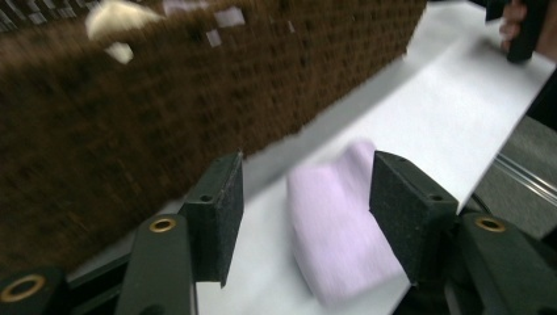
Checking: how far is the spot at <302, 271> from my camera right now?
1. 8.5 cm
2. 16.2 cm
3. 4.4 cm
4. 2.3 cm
2
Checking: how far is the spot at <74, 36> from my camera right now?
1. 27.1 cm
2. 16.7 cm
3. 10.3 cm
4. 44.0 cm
1
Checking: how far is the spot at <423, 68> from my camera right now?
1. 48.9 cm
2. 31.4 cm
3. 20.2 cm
2
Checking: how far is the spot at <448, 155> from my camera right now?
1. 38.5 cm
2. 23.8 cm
2
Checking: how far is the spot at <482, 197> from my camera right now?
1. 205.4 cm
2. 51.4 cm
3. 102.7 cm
3
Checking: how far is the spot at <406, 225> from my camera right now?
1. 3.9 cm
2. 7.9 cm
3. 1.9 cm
2
